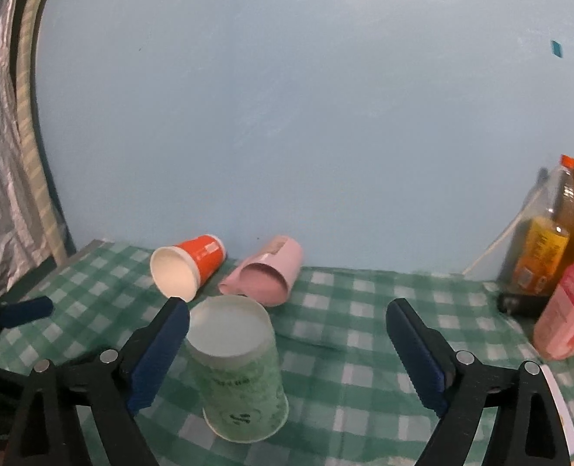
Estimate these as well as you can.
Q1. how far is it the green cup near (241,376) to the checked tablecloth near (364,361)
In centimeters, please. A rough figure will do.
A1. 19 centimeters

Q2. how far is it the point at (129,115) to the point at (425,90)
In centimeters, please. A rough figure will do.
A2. 49 centimeters

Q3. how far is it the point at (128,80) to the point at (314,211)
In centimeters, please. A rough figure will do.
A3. 41 centimeters

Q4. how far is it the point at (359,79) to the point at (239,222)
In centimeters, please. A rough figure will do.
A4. 30 centimeters

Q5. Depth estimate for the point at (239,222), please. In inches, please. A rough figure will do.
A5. 18 inches

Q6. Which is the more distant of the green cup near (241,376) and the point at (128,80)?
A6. The point at (128,80)

